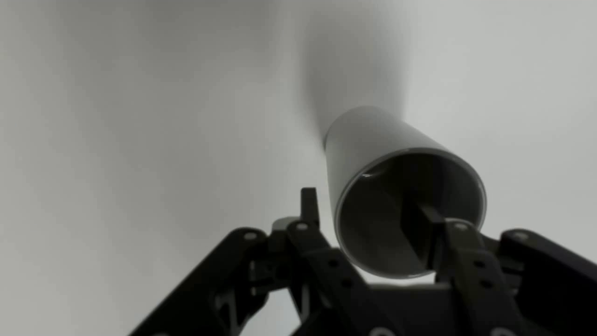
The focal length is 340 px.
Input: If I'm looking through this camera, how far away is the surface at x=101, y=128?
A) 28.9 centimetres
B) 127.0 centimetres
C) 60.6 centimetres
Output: A)
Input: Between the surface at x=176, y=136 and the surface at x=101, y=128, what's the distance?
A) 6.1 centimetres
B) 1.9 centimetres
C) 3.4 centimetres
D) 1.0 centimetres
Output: A)
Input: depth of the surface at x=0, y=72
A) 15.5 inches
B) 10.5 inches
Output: B)
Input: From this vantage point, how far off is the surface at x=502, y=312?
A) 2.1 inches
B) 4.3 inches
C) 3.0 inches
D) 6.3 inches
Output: C)
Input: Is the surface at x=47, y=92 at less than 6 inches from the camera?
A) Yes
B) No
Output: B)
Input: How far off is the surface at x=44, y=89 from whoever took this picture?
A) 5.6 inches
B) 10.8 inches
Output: B)
